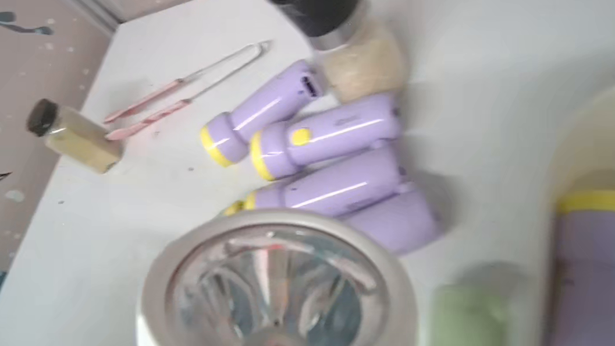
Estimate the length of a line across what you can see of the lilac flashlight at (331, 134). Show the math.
Real size ~ 12.2 cm
Edge pixels: (251, 158), (399, 115)
Apparent size = sqrt((399 - 251)**2 + (158 - 115)**2) = 154 px
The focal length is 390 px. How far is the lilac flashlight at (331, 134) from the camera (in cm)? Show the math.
Depth = focal length * real size / apparent size = 390 * 12.2 / 154 = 30.9 cm
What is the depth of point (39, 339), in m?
0.480
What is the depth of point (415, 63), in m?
0.331
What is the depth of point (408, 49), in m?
0.340
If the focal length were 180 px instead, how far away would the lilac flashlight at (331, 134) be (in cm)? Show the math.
Depth = focal length * real size / apparent size = 180 * 12.2 / 154 = 14.3 cm
